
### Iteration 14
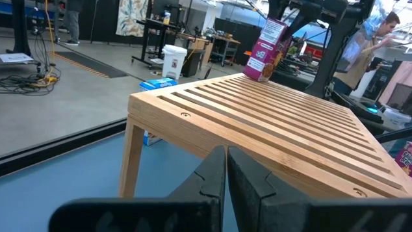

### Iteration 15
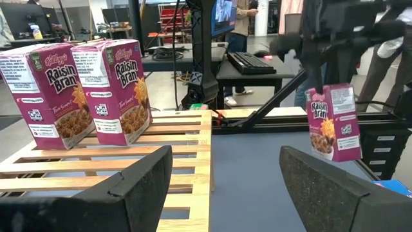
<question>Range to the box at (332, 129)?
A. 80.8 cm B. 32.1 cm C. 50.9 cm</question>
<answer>B. 32.1 cm</answer>
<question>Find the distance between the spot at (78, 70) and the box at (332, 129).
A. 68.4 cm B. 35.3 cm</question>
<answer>B. 35.3 cm</answer>
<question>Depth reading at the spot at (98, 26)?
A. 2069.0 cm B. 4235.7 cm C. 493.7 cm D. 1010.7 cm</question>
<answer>C. 493.7 cm</answer>
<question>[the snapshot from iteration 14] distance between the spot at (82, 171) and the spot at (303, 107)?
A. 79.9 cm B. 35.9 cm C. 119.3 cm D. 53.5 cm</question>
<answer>B. 35.9 cm</answer>
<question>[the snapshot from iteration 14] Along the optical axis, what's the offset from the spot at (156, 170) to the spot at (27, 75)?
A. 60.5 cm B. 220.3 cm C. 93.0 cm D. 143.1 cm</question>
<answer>B. 220.3 cm</answer>
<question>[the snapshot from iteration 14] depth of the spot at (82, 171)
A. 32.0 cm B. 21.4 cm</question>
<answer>A. 32.0 cm</answer>
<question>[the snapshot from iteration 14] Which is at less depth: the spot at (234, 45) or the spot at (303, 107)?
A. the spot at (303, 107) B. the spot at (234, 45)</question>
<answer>A. the spot at (303, 107)</answer>
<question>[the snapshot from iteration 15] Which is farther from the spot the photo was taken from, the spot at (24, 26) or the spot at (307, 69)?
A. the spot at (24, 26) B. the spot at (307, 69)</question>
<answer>A. the spot at (24, 26)</answer>
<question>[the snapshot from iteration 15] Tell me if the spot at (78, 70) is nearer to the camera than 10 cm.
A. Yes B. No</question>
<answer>B. No</answer>
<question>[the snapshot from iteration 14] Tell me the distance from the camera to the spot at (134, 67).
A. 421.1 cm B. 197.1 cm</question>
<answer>A. 421.1 cm</answer>
